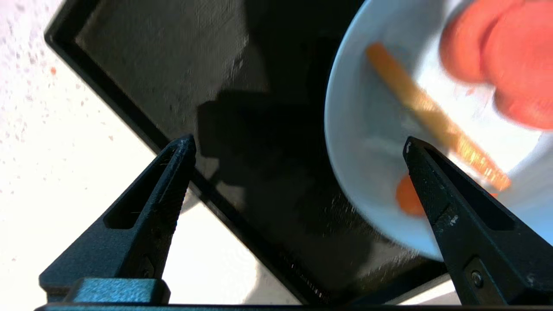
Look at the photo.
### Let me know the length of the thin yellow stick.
About 98 mm

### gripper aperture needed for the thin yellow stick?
About 11 mm

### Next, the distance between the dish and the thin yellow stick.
About 31 mm

